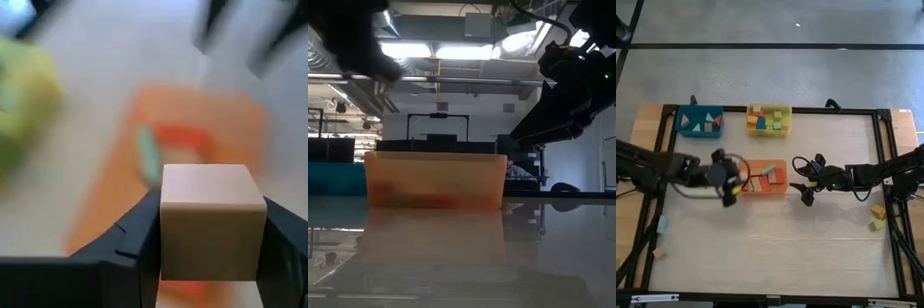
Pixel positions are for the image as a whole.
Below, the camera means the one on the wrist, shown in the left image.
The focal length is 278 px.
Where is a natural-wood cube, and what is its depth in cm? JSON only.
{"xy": [213, 221], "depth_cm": 7.9}
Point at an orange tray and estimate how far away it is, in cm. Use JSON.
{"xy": [237, 128], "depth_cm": 28.8}
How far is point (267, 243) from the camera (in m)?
0.078
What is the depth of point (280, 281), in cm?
7.1
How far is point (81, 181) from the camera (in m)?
0.308
